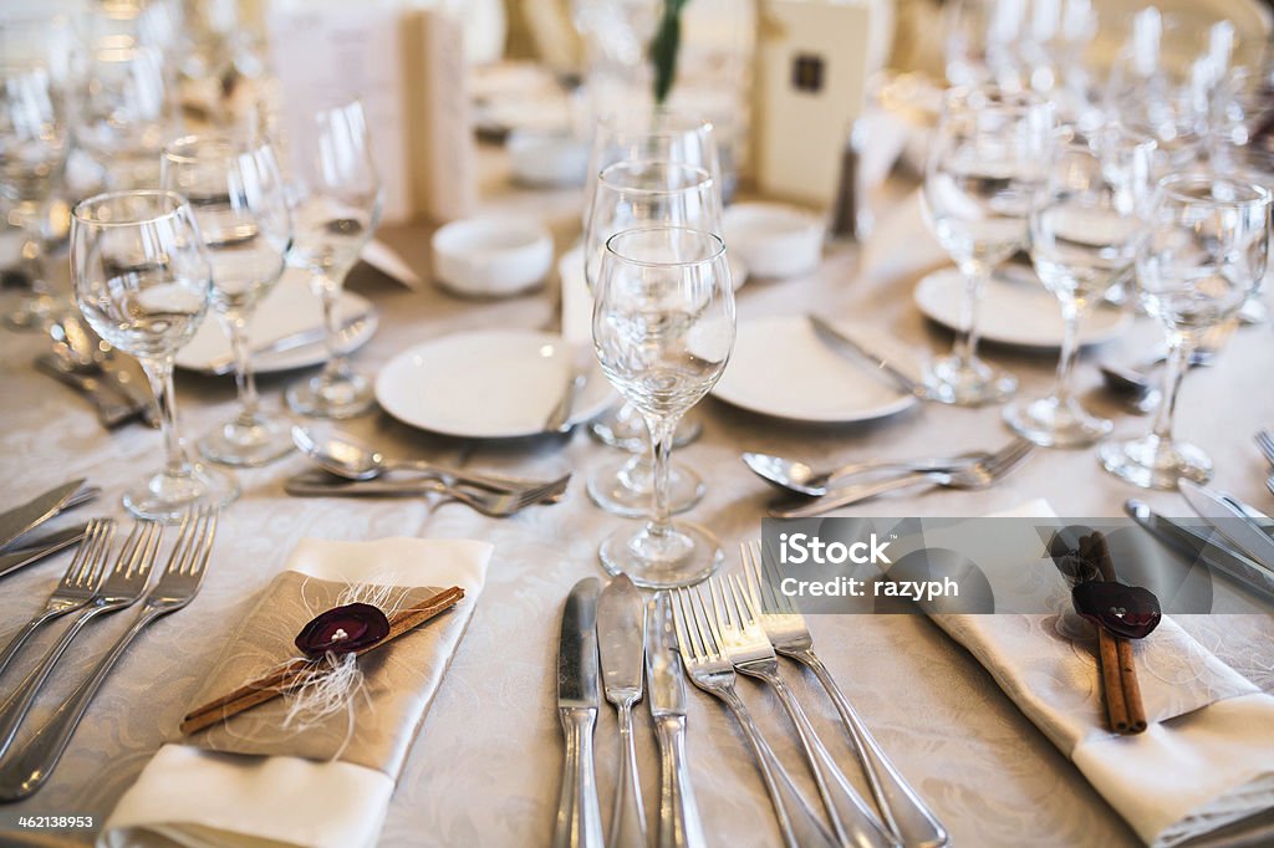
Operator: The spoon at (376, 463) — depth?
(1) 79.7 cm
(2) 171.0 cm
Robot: (1) 79.7 cm
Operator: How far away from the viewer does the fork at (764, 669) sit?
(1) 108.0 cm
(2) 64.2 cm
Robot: (2) 64.2 cm
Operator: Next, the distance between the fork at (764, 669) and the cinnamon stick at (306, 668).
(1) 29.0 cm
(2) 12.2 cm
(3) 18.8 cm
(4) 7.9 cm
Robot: (3) 18.8 cm
